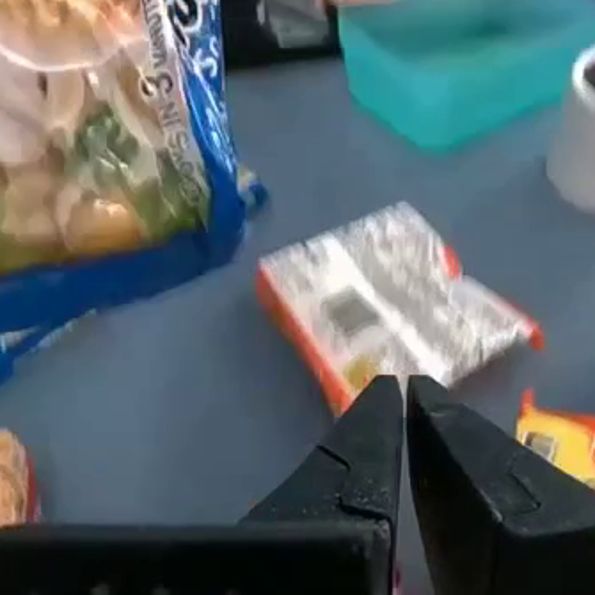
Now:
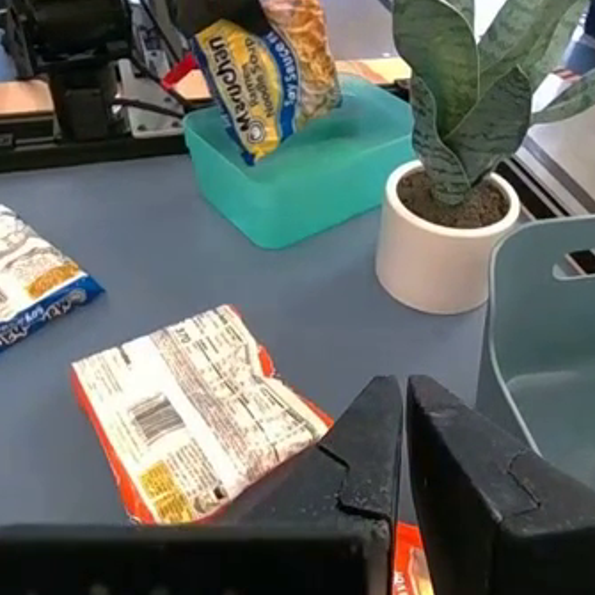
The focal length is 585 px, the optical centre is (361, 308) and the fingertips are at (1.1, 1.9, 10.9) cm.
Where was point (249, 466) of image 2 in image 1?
[456, 360]
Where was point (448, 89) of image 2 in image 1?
out of view
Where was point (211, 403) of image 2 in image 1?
[407, 299]
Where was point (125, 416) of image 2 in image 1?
[320, 310]
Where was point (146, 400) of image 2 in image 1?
[339, 295]
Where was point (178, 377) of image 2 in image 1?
[368, 274]
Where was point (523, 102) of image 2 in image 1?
out of view
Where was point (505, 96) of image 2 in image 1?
out of view
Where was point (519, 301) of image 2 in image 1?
out of view
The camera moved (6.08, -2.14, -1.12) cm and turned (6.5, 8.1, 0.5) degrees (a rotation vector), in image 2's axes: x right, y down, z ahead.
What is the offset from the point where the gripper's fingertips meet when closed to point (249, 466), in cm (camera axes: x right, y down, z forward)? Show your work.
In image 1: (456, 360)
Lens distortion: small
With the camera's turn undone = (456, 360) rotated by (-6.5, -8.1, -0.5) degrees = (374, 426)
Disparity in x = 374 - 249 = 125 px
Pixels from centre = 374 - 361 = 13 px
Depth = (focal length × move right - pixels from centre × move ahead) / disparity = (585 × 6.08 - 13 × (-1.12)) / 125 = (3556.8 - (-14.56)) / 125 = 3571.36 / 125 = 28.6 cm
Right of the camera = (x - centre x) × depth / focal length = (249 - 361) × 28.6 / 585 = -5.5 cm
Down from the camera = (y - centre y) × depth / focal length = (466 - 308) × 28.6 / 585 = 7.7 cm
From the fingertips = (right, down, depth) - fingertips = (-5.5, 7.7, 28.6) - (1.1, 1.9, 10.9) = (-6.6, 5.8, 17.7) cm
Would the fingertips close on that exact spot? no
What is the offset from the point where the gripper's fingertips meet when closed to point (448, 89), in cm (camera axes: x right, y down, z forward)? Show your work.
In image 1: out of view, so can't triangulate
Estimated depth ≈ 32.4 cm
Right of the camera = (x - centre x) × depth / focal length = (448 - 361) × 32.4 / 585 = 4.8 cm
Down from the camera = (y - centre y) × depth / focal length = (89 - 308) × 32.4 / 585 = -12.1 cm
From the fingertips = (right, down, depth) - fingertips = (4.8, -12.1, 32.4) - (1.1, 1.9, 10.9) = (3.7, -14.0, 21.5) cm
Would the fingertips close on that exact spot? no
